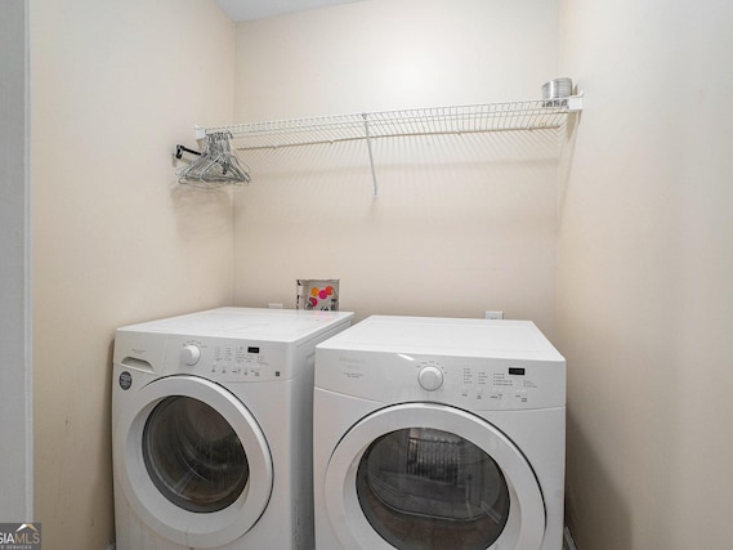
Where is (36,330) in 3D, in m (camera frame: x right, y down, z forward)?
(-1.01, 0.17, 1.07)

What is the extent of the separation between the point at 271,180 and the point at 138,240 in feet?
2.57

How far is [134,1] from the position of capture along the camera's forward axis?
1.41m

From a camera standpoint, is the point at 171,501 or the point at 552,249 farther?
the point at 552,249

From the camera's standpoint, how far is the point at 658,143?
0.77 metres

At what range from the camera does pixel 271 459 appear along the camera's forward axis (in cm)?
109

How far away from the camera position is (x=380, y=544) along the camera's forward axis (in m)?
1.01

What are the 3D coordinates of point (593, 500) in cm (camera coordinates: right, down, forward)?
(78, 78, 117)

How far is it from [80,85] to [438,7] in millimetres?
1604

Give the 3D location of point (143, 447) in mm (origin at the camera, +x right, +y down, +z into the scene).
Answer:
(-808, 627, 1261)

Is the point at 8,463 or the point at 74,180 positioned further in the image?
the point at 74,180

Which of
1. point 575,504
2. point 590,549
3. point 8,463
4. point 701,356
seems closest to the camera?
point 8,463

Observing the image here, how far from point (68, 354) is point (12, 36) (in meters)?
1.15

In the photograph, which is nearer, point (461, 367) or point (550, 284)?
point (461, 367)

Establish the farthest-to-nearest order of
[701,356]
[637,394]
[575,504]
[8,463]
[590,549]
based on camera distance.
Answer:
[575,504], [590,549], [637,394], [701,356], [8,463]

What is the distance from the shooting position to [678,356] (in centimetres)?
69

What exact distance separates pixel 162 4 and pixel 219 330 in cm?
148

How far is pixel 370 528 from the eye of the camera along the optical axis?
1.03m

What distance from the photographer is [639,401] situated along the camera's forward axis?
2.76ft

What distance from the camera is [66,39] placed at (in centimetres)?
115

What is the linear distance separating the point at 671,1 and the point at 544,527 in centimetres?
126

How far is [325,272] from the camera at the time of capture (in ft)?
6.20

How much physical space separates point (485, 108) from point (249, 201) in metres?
1.36
